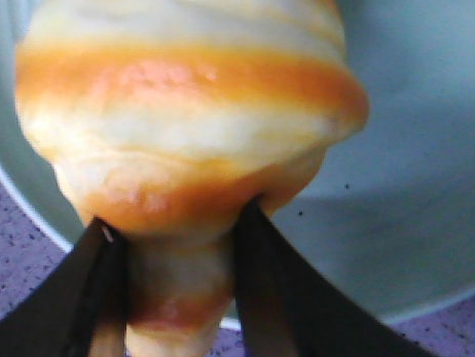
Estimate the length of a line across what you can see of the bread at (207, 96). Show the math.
Real size ~ 6.6 cm
Endpoints: (47, 158), (343, 45)
Size in the image = sqrt((343 - 47)**2 + (158 - 45)**2) = 317 px
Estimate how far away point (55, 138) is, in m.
0.10
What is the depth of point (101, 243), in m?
0.10
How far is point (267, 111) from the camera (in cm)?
9.2
